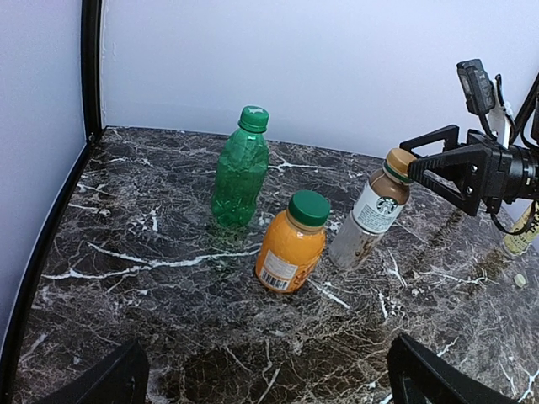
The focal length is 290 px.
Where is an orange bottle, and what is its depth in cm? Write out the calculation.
Pixel: (295, 240)
Opposite edges: (268, 228), (321, 254)
Span in pixels = √((321 − 268)² + (254 − 228)²) = 59 px
Real span ≈ 6.1 cm
Depth = focal length × real span / span in pixels = 290 × 6.1 / 59 = 30.0 cm
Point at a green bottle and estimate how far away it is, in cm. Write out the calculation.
Pixel: (244, 159)
Opposite edges: (218, 161), (266, 171)
Span in pixels = √((266 − 218)² + (171 − 161)²) = 49 px
Real span ≈ 5.8 cm
Depth = focal length × real span / span in pixels = 290 × 5.8 / 49 = 34.3 cm
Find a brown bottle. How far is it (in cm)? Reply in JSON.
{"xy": [382, 199], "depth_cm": 29.5}
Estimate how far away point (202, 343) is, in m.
0.26
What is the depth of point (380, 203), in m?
0.30
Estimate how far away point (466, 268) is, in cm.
43.6
